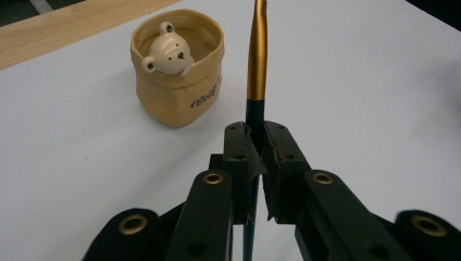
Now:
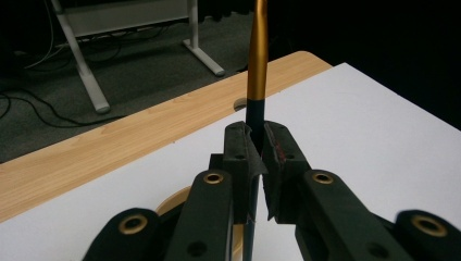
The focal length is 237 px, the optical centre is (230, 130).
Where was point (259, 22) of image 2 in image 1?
moved
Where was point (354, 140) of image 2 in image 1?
[322, 14]
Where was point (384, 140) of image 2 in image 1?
[349, 14]
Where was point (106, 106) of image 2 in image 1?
hidden
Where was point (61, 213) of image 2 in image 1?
[47, 69]
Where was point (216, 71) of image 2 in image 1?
out of view
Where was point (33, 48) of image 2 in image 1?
out of view
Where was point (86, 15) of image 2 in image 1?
out of view
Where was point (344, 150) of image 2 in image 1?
[312, 21]
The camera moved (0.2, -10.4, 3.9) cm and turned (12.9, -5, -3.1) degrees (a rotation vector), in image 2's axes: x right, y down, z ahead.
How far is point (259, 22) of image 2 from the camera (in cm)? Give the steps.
Match in image 1: it moved, so can't triangulate
Depth: about 9.1 cm
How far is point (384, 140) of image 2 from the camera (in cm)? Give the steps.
Match in image 1: (349, 14)
Lens distortion: small
With the camera's turn undone = (349, 14) rotated by (-12.9, 5, 3.1) degrees = (370, 77)
Disparity in y = 77 - 140 = -63 px
Pixels from centre = 77 - 130 = -53 px
Depth = (focal length * move down - pixels from centre * move ahead) / disparity = (237 * (-10.4) - (-53) * 3.9) / (-63) = (-2464.8 - (-206.7)) / (-63) = -2258.1 / (-63) = 35.8 cm
